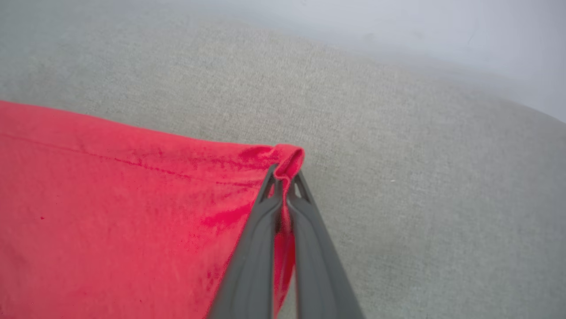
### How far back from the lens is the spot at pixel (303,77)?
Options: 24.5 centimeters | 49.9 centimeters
24.5 centimeters

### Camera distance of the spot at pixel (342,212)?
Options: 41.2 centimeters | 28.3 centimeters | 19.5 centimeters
19.5 centimeters

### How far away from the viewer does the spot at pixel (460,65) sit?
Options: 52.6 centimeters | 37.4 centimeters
37.4 centimeters

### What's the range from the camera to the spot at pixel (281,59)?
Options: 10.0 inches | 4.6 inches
10.0 inches

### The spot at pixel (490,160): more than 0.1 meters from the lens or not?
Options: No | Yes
Yes

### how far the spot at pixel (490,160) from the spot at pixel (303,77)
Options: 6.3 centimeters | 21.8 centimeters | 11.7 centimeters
21.8 centimeters

